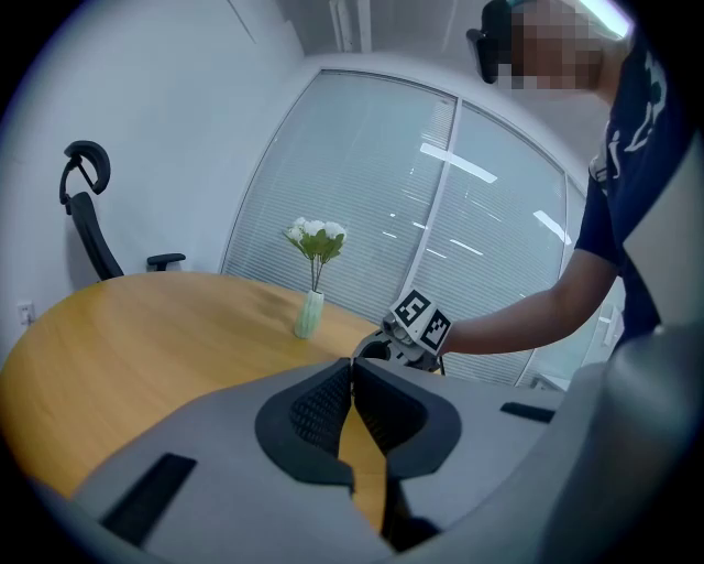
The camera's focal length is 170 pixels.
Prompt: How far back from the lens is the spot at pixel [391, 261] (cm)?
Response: 84.5 centimeters.

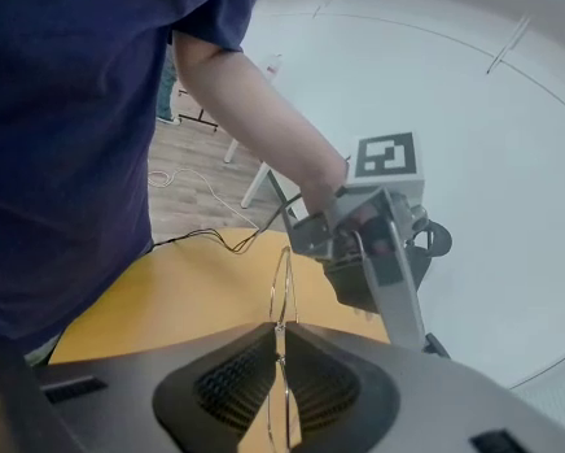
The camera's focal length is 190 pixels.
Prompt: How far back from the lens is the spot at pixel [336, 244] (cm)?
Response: 18.7 centimeters.

